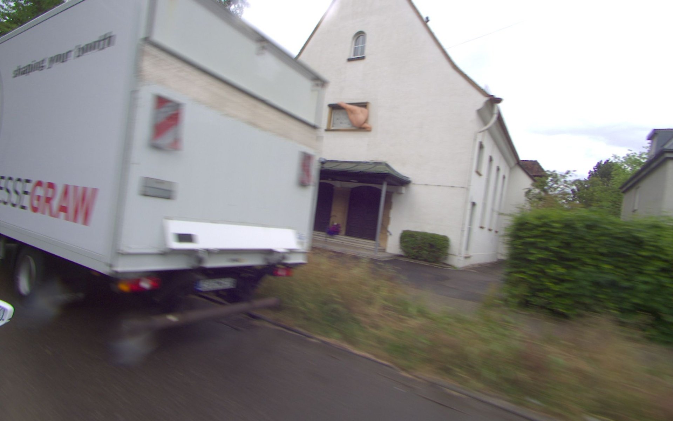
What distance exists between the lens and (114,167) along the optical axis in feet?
9.38

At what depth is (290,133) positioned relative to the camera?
14.3ft

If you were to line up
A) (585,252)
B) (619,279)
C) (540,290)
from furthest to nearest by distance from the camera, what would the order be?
(540,290) → (585,252) → (619,279)

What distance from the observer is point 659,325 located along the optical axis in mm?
5860

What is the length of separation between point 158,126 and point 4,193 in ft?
10.0

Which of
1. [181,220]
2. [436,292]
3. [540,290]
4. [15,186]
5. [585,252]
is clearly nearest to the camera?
[181,220]

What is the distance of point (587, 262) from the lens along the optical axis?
22.5 feet

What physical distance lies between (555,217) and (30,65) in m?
8.64

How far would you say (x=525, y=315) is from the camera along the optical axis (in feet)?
22.4

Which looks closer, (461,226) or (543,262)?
(543,262)

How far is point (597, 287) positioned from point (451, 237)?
7.39 m

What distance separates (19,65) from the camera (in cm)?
430

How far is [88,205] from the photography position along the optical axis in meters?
3.09

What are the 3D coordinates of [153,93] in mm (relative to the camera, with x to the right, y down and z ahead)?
(-1521, -1001, 2853)

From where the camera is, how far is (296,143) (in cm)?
446

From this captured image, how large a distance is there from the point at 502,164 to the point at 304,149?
18858mm

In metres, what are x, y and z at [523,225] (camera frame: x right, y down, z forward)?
(3.95, 0.10, 7.37)

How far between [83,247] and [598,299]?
25.8 ft

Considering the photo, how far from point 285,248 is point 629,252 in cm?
605

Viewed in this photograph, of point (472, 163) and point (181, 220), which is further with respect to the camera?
point (472, 163)

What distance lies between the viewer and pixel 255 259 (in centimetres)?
405

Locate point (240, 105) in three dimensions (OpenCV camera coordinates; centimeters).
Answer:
(-103, -117, 367)

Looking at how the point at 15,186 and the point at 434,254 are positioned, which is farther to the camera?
the point at 434,254
